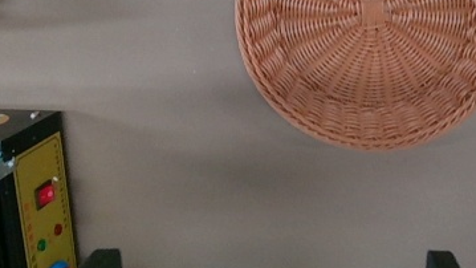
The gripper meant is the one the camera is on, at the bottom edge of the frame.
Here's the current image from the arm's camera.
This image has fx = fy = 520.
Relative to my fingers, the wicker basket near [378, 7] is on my right.
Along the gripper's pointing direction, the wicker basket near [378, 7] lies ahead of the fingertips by 423 mm.
